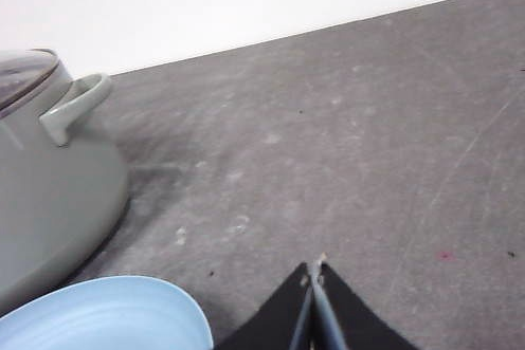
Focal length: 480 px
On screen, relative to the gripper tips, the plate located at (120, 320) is lower.
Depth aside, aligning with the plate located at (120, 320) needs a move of 123 millimetres to the left and 122 millimetres down.
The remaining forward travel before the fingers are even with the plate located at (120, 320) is 139 millimetres.
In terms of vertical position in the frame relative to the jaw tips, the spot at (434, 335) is further down.
